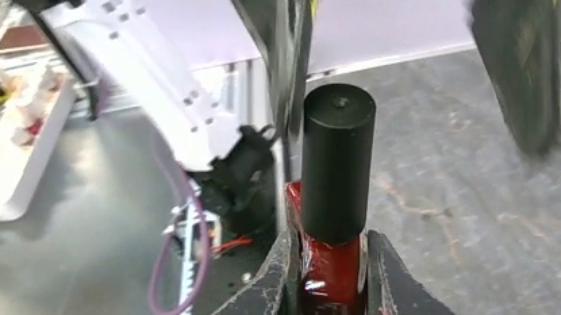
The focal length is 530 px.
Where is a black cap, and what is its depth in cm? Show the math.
Location: (339, 110)
Opposite edges: (302, 162), (370, 165)
Size in the image = sqrt((370 - 302)^2 + (165 - 162)^2) = 68 px
Actual size ≈ 1.4 cm
Distance = focal length * actual size / size in the image = 530 * 1.4 / 68 = 10.9 cm
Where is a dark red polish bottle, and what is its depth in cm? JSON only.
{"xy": [327, 204], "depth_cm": 11.3}
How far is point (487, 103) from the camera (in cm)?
73.1
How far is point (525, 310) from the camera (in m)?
0.55
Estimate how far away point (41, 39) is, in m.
0.96
